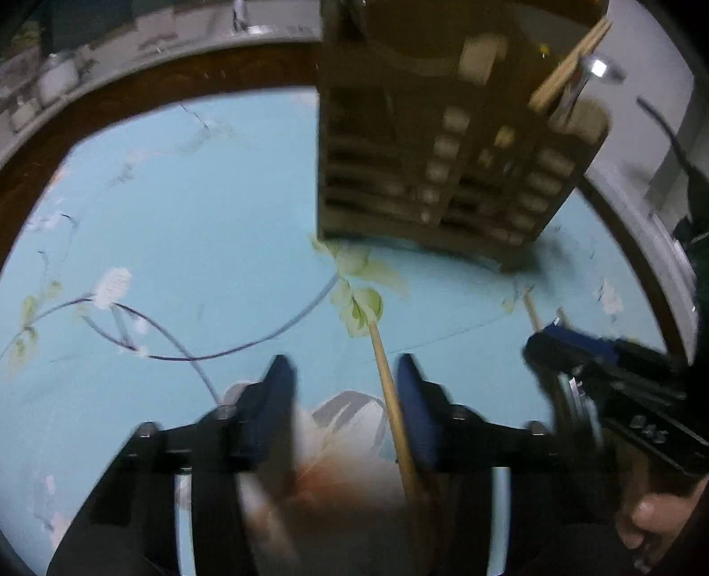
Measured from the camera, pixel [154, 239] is 5.9 in away.
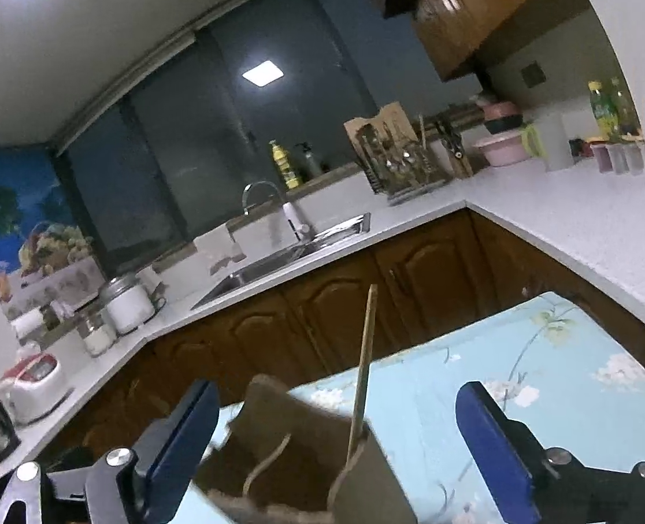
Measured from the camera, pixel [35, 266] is 62.9 in away.
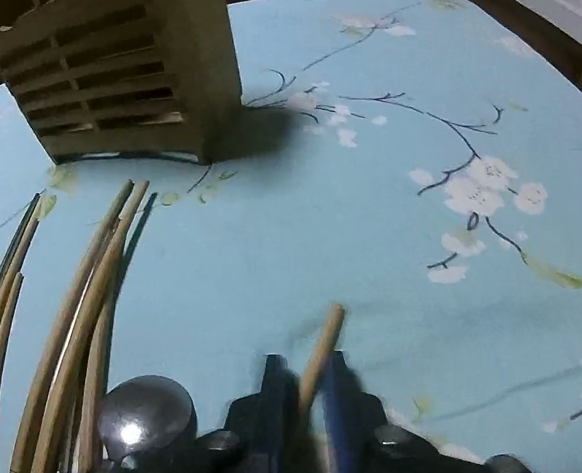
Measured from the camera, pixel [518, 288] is 5.1 in away.
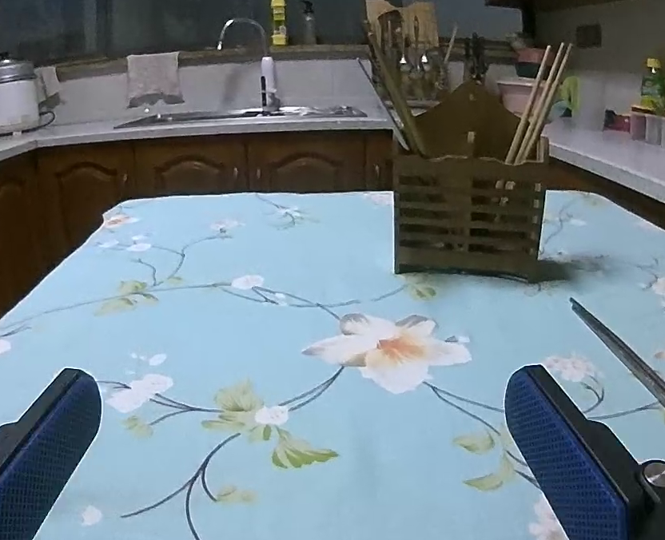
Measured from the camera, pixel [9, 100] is 58.7 in away.
